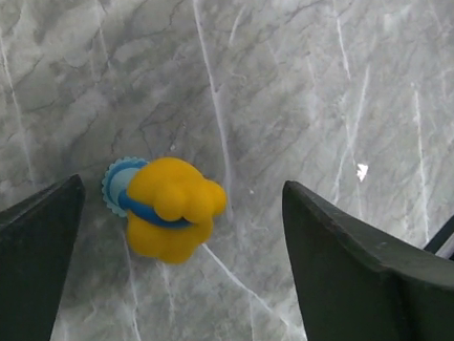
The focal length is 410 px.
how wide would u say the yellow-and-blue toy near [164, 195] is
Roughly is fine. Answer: Approximately 31 mm
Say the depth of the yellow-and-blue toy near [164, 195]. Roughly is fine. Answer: Approximately 119 mm
